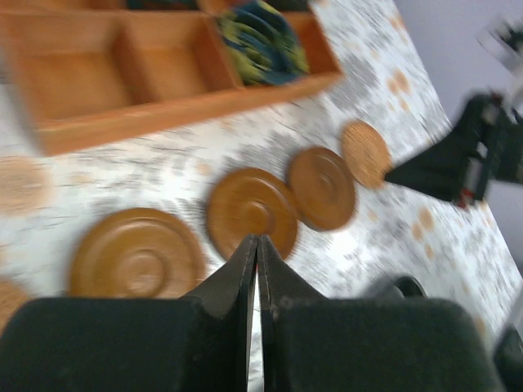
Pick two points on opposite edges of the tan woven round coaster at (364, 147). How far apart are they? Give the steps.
Actual size: about 10.1 cm
Edge pixels: (350, 122), (381, 184)
Apparent size = sqrt((381 - 350)^2 + (184 - 122)^2) = 69 px
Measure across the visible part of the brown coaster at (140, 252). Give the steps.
Actual size: about 9.7 cm
Edge pixels: (76, 252), (201, 253)
Apparent size = sqrt((201 - 76)^2 + (253 - 252)^2) = 125 px
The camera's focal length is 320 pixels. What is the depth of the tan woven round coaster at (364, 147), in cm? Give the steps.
Depth = focal length * actual size / apparent size = 320 * 10.1 / 69 = 46.8 cm
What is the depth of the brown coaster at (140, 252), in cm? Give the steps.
Depth = focal length * actual size / apparent size = 320 * 9.7 / 125 = 24.8 cm
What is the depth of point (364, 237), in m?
0.421
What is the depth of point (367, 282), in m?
0.402
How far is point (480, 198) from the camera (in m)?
0.279
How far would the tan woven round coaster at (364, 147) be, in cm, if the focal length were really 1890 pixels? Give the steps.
Depth = focal length * actual size / apparent size = 1890 * 10.1 / 69 = 276.7 cm
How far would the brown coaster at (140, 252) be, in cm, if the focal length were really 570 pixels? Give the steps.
Depth = focal length * actual size / apparent size = 570 * 9.7 / 125 = 44.2 cm
